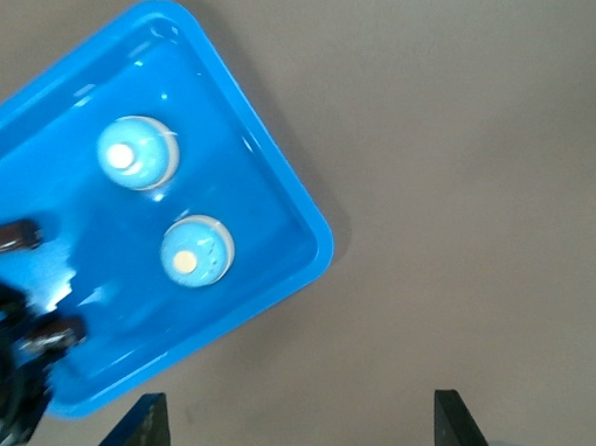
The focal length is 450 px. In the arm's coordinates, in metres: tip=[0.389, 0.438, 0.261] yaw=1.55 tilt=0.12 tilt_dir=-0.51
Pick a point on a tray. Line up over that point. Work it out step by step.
Tray: at (270, 203)
Spot straight below the gripper: (331, 243)
Error right in the image ≈ -0.057 m
Error up in the image ≈ 0.031 m
Image right, in the arm's axes = (cos(yaw), sin(yaw)) = (cos(1.55), sin(1.55)) = (0.021, 1.000)
Image up, in the arm's axes = (-sin(yaw), cos(yaw)) = (-1.000, 0.021)
Move = error right * image right + error up * image up = -0.057 * (0.021, 1.000) + 0.031 * (-1.000, 0.021) = (-0.032, -0.056) m
Goal = tip + move = (0.389, 0.438) + (-0.032, -0.056) = (0.357, 0.382) m
Length of the move = sqrt((-0.032)^2 + (-0.056)^2) = 0.064 m
Lined up before the move (within 0.02 m)? 0.064 >= 0.02, so no
